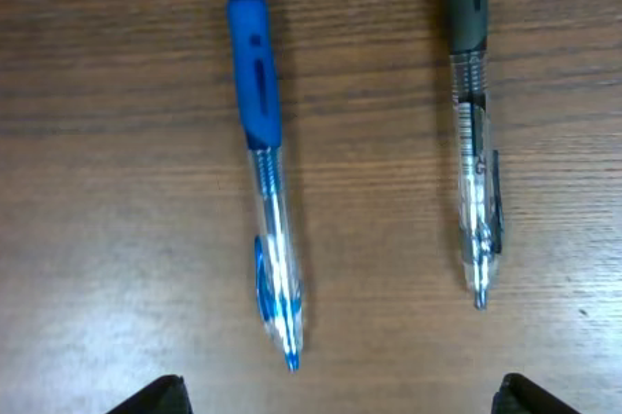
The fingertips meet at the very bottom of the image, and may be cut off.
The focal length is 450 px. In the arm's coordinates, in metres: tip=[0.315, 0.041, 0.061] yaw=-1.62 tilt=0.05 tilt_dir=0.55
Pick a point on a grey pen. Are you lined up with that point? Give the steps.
Grey pen: at (478, 237)
Spot straight below the gripper: (353, 254)
Error right in the picture ≈ 0.043 m
Error up in the picture ≈ 0.011 m
Picture right, in the arm's axes = (cos(yaw), sin(yaw)) = (cos(-1.62), sin(-1.62)) = (-0.049, -0.999)
Picture up, in the arm's axes = (-sin(yaw), cos(yaw)) = (0.999, -0.049)
Move = error right × picture right + error up × picture up = 0.043 × (-0.049, -0.999) + 0.011 × (0.999, -0.049) = (0.009, -0.043) m
Goal = tip + move = (0.315, 0.041) + (0.009, -0.043) = (0.324, -0.002) m
Length of the move = √(0.009² + (-0.043)²) = 0.044 m
Lined up (within 0.02 m)? 0.044 ≥ 0.02, so no
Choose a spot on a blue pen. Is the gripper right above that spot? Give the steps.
Blue pen: at (280, 279)
Spot straight below the gripper: (353, 254)
Error right in the picture ≈ -0.026 m
Error up in the picture ≈ -0.007 m
Picture right, in the arm's axes = (cos(yaw), sin(yaw)) = (cos(-1.62), sin(-1.62)) = (-0.049, -0.999)
Picture up, in the arm's axes = (-sin(yaw), cos(yaw)) = (0.999, -0.049)
Move = error right × picture right + error up × picture up = -0.026 × (-0.049, -0.999) + (-0.007) × (0.999, -0.049) = (-0.006, 0.026) m
Goal = tip + move = (0.315, 0.041) + (-0.006, 0.026) = (0.309, 0.067) m
Length of the move = √((-0.006)² + 0.026²) = 0.027 m
Lined up (within 0.02 m)? 0.027 ≥ 0.02, so no
